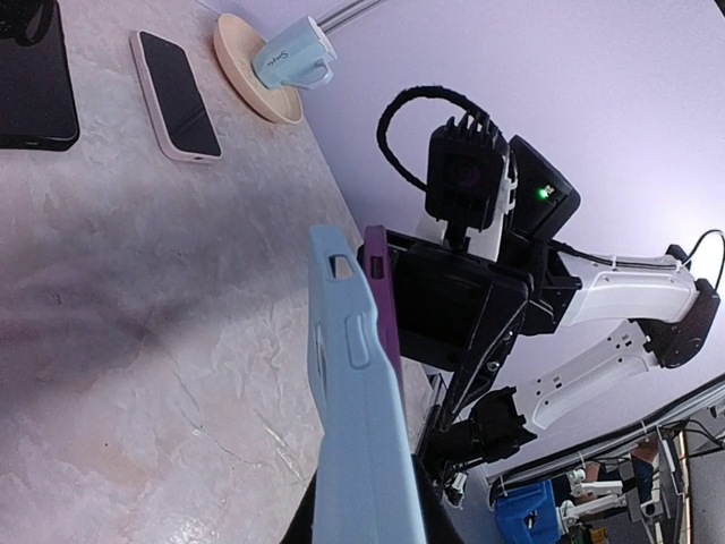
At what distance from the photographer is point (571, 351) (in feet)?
2.28

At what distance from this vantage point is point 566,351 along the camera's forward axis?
696mm

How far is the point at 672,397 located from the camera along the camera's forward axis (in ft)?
2.03

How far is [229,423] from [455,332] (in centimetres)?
15.9

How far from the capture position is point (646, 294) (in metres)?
0.34

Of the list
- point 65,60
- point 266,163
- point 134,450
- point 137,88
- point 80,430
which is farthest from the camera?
point 266,163

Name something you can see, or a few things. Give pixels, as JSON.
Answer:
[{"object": "case", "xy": [360, 431]}]

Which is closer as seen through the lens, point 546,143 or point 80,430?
point 80,430

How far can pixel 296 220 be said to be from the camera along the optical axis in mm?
474

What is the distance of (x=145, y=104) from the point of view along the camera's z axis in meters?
0.29

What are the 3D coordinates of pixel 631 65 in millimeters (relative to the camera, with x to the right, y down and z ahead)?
(505, -391, 565)

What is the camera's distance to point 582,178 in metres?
0.63

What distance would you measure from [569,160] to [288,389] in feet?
2.01

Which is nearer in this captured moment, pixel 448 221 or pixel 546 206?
pixel 448 221

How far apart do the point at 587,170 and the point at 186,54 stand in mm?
653

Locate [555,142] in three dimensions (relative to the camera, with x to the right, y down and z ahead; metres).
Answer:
(0.345, -0.235, 0.639)

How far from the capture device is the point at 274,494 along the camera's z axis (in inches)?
9.79

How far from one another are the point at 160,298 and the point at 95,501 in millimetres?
135
